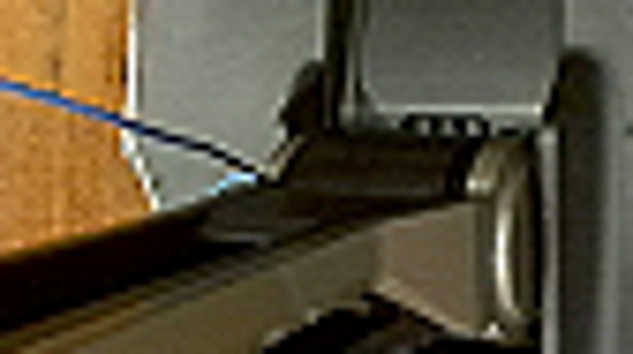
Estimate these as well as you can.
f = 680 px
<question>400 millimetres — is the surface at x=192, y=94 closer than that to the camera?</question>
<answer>no</answer>
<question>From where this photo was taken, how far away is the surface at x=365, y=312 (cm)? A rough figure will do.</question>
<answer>roughly 34 centimetres</answer>
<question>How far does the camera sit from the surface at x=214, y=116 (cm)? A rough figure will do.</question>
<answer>roughly 60 centimetres</answer>
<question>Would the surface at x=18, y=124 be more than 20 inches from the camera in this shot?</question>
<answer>yes</answer>
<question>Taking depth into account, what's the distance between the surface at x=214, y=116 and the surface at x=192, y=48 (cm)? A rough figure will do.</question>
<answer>roughly 7 centimetres</answer>
